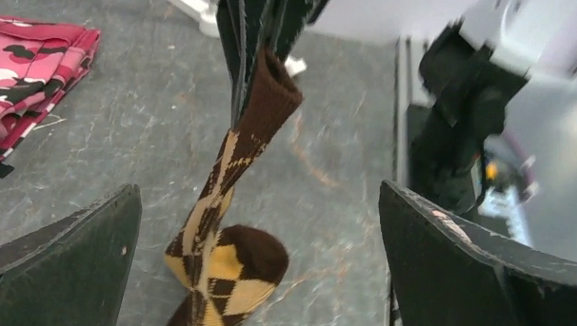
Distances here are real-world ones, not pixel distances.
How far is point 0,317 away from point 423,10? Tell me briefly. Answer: Looks like 718 mm.
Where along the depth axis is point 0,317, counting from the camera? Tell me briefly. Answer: Around 69 mm.
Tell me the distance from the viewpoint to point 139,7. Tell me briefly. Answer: Depth: 665 mm.
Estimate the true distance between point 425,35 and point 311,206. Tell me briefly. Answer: approx 443 mm
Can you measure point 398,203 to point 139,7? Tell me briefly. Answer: approx 664 mm
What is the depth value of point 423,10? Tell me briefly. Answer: That's 674 mm.
